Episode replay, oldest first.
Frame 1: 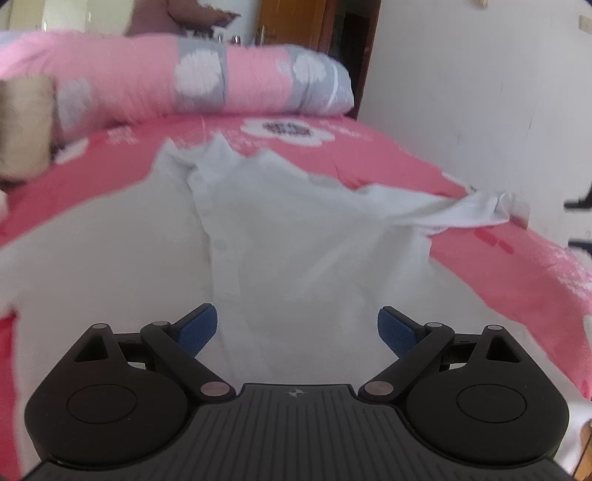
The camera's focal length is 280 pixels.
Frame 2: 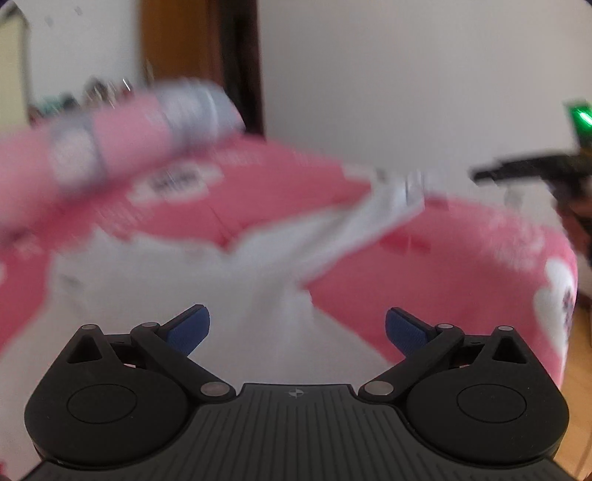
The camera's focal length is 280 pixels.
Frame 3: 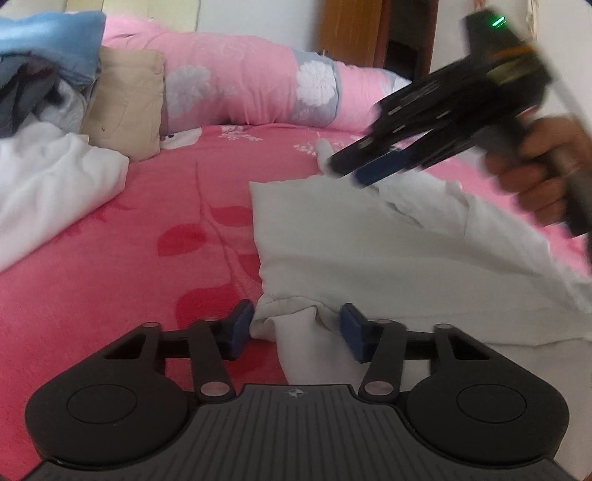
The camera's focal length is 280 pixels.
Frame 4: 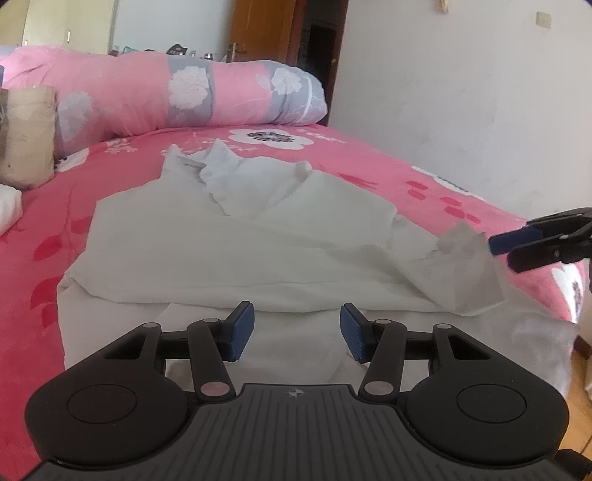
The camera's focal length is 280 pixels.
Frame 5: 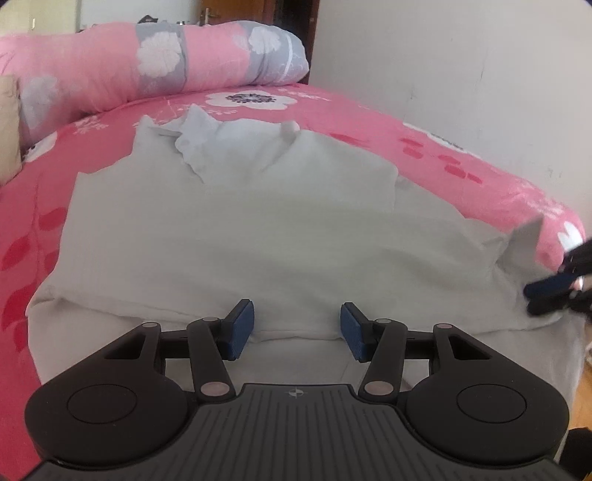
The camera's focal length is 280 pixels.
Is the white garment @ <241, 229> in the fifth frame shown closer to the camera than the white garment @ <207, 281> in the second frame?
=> yes
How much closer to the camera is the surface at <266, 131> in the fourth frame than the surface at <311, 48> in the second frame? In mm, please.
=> 597 mm
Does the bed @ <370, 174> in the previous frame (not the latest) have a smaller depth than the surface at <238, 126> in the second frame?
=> yes
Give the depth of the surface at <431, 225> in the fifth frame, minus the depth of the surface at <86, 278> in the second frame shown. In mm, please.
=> -53 mm
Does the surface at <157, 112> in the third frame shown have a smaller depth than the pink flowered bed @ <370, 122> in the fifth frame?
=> yes
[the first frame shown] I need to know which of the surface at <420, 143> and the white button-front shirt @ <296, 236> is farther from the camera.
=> the surface at <420, 143>
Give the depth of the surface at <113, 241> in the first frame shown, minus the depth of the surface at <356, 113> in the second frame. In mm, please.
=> -1180 mm
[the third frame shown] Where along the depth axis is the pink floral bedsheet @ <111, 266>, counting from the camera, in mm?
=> 171 mm
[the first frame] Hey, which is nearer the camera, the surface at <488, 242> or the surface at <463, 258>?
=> the surface at <463, 258>
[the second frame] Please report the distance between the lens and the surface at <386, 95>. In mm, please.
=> 1221 mm
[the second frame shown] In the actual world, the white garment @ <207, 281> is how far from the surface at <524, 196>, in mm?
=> 1299 mm
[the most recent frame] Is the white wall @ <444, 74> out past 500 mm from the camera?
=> yes
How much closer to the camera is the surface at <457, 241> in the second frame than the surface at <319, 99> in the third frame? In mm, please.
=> 223 mm
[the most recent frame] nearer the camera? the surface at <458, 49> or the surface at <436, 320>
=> the surface at <436, 320>
